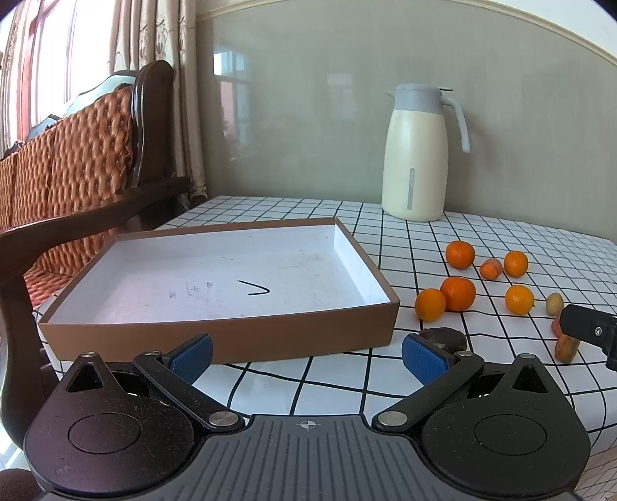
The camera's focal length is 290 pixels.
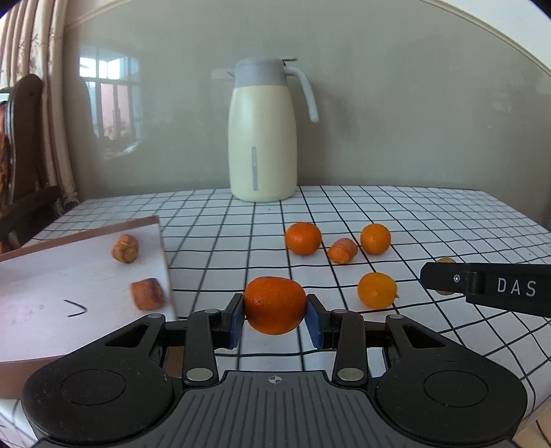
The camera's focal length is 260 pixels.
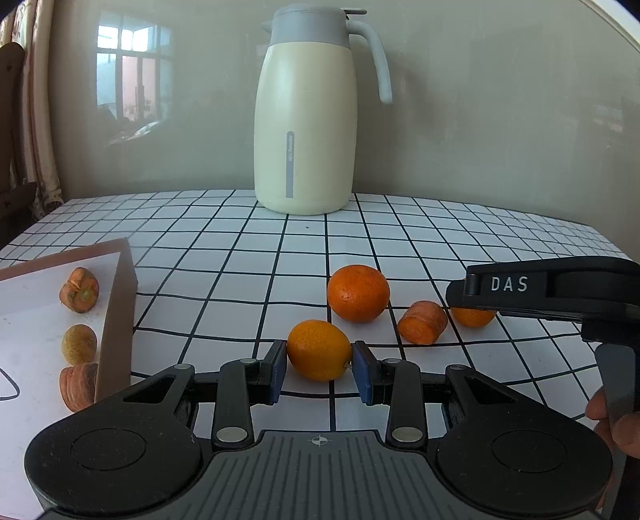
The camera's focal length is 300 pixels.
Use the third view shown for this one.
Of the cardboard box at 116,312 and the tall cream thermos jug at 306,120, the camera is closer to the cardboard box.
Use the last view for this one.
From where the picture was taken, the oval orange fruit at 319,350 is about 13.7 cm away.
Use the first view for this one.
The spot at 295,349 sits 22.2 cm from the camera.
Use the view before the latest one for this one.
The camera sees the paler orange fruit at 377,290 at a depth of 20.7 cm.
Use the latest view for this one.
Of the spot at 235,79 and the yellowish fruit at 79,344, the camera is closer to the yellowish fruit at 79,344.
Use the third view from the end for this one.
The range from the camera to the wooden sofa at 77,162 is 59.5 cm.
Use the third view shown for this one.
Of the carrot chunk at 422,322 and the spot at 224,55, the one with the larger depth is the spot at 224,55.
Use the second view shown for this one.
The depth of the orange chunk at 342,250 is 27.3 cm.
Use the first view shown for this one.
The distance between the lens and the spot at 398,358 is 22.2 cm.
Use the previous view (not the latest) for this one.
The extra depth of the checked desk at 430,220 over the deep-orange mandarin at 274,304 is 26.3 cm.
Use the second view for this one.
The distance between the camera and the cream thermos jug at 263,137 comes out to 41.8 cm.
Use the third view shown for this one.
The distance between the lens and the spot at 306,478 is 4.8 cm.
